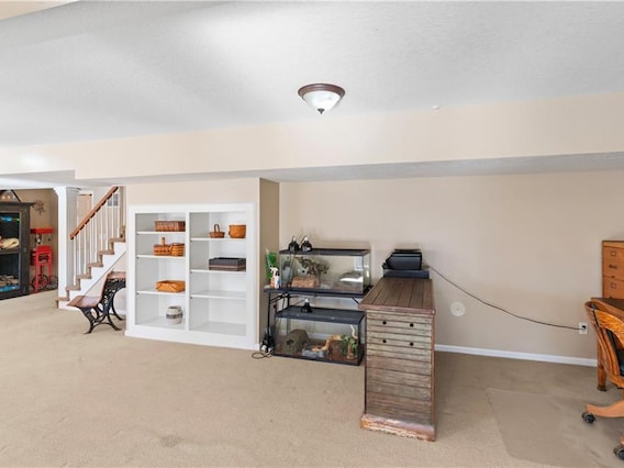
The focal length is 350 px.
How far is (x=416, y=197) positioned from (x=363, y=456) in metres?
2.61

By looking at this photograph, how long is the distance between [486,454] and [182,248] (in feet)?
12.1

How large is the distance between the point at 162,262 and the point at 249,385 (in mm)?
2522

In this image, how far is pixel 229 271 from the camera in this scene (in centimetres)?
412

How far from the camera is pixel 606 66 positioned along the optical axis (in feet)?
6.37

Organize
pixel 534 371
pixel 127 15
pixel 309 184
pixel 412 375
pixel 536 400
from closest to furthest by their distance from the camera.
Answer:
pixel 127 15
pixel 412 375
pixel 536 400
pixel 534 371
pixel 309 184

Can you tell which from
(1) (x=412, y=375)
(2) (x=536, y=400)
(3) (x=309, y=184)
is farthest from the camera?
(3) (x=309, y=184)

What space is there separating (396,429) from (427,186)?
247 centimetres

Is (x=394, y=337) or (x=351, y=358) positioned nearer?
(x=394, y=337)

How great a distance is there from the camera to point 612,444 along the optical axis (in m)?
2.15

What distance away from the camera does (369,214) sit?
4004 millimetres

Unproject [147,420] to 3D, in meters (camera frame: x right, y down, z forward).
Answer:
(-1.17, 1.33, 2.54)

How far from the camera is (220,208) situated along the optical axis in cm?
405

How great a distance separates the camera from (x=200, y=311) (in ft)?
14.6

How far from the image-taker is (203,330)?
13.9ft

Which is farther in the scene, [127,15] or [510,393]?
[510,393]

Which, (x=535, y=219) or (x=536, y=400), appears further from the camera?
(x=535, y=219)

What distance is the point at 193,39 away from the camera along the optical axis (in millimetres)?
1734

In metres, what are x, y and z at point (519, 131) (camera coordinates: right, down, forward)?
(1.54, -0.76, 2.53)

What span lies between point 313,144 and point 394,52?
130cm

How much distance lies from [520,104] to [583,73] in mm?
491

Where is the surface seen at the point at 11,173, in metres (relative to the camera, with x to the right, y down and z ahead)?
(-3.61, -0.74, 4.36)

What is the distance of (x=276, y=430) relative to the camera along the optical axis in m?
2.40
